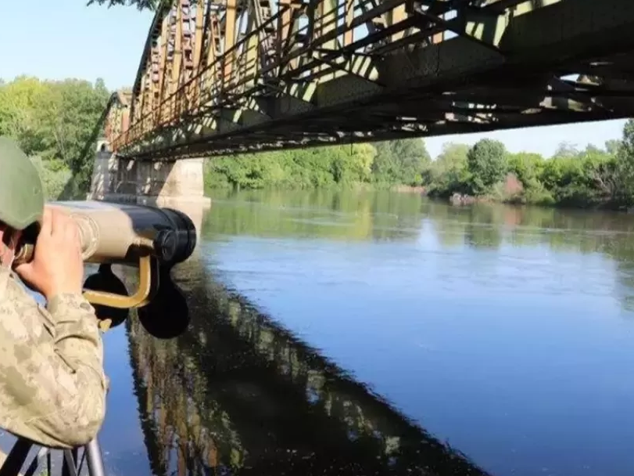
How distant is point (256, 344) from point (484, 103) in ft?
19.2

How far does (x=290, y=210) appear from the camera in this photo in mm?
46269

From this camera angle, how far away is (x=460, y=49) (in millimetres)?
6945

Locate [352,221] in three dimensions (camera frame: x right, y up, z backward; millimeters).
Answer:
(1569, 699, -38705)

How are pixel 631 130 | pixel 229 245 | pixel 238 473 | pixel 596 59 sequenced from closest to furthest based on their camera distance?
1. pixel 596 59
2. pixel 238 473
3. pixel 229 245
4. pixel 631 130

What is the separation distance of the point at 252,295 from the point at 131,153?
938 inches

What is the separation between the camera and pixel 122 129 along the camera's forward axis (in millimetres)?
48331

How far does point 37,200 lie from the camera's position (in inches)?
84.7

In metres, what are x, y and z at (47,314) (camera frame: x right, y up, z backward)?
(-0.63, -0.18, -2.08)

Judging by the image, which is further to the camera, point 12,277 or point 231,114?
point 231,114

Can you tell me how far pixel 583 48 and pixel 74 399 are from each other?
444cm

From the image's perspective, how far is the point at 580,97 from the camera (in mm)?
7386

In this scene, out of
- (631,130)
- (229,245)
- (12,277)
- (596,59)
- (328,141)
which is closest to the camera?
(12,277)

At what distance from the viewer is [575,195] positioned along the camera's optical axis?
6968 centimetres

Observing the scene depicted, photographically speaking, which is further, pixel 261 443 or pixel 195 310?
pixel 195 310

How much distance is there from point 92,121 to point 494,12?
64.9m

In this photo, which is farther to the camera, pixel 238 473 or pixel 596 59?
pixel 238 473

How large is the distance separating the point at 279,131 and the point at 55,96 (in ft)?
213

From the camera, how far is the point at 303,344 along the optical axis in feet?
41.5

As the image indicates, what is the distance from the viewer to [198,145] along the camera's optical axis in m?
22.0

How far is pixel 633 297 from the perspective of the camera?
58.6 ft

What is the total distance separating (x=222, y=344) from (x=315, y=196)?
197ft

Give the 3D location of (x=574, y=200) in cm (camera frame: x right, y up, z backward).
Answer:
(2017, 296, -6942)
